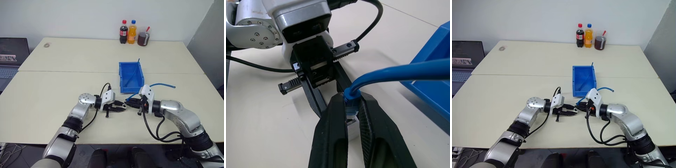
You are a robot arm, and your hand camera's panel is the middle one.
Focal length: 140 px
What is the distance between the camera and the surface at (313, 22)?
Around 10.4 cm.
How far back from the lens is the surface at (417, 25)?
Around 28.2 cm.
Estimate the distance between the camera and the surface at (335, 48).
Around 15.5 cm.
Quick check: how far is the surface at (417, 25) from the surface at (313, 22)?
Around 26.7 cm.
